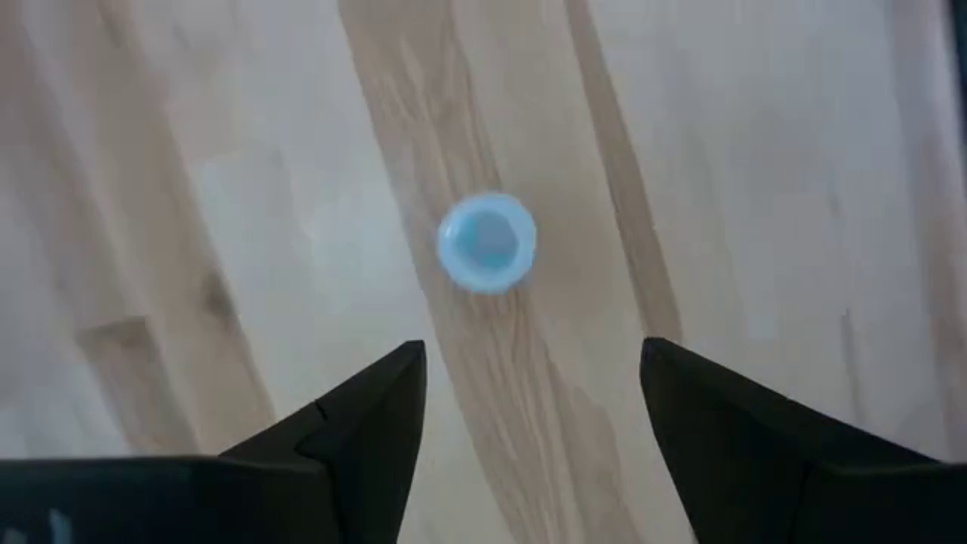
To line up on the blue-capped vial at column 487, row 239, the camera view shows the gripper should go up.
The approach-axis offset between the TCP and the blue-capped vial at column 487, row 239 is 5.2 cm.
